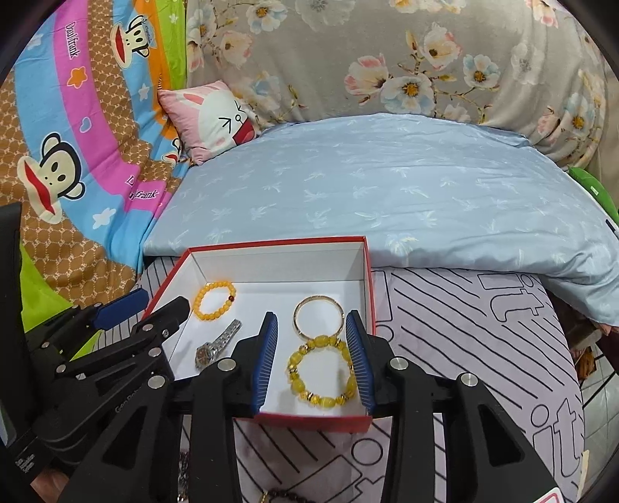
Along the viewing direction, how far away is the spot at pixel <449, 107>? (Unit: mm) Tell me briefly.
Around 712 millimetres.
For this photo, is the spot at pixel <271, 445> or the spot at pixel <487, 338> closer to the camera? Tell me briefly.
That would be the spot at pixel <271, 445>.
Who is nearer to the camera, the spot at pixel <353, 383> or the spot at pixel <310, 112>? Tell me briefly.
Pretty sure it's the spot at pixel <353, 383>.
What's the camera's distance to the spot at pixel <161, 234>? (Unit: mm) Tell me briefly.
398 millimetres, roughly.
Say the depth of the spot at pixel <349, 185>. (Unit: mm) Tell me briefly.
The depth is 422 millimetres.
